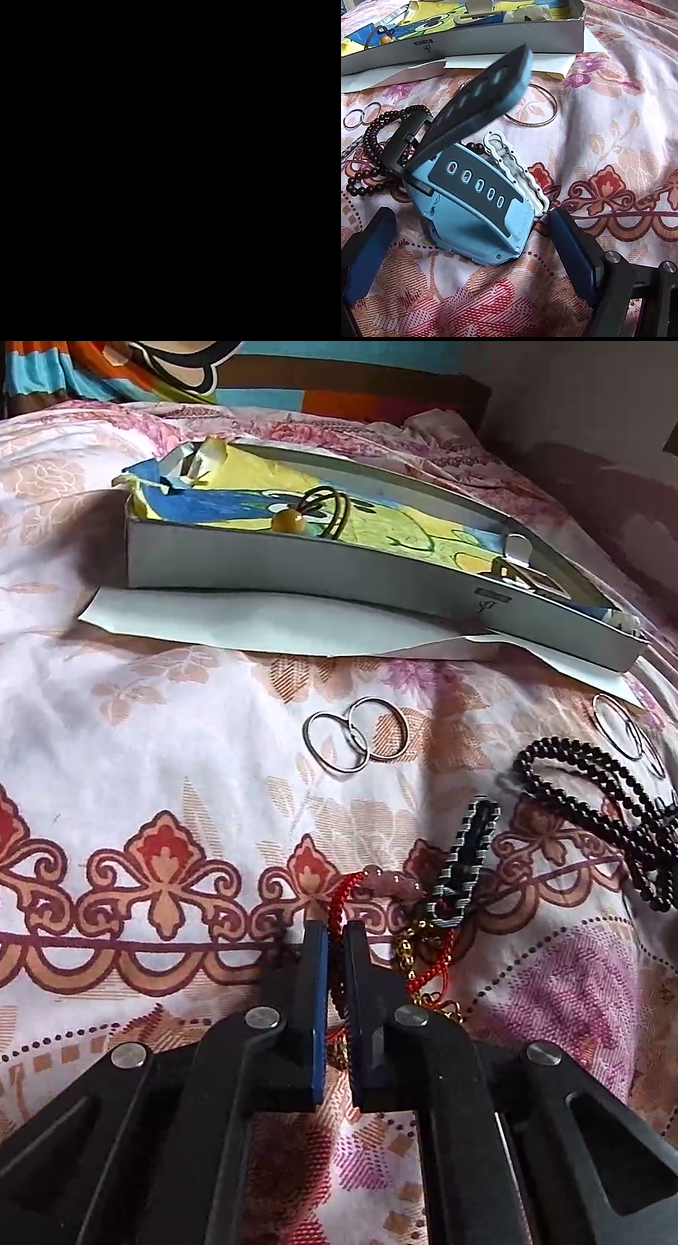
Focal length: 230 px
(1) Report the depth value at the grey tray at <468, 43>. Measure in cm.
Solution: 19.5 cm.
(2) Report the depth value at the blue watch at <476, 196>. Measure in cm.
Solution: 8.2 cm.
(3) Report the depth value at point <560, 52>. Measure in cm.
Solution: 19.1 cm.
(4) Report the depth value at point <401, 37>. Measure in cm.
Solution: 30.3 cm.
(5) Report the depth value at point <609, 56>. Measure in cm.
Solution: 19.2 cm.
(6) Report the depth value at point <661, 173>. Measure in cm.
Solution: 11.8 cm.
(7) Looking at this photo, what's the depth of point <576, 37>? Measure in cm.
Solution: 17.8 cm.
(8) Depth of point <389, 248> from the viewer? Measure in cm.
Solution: 10.2 cm.
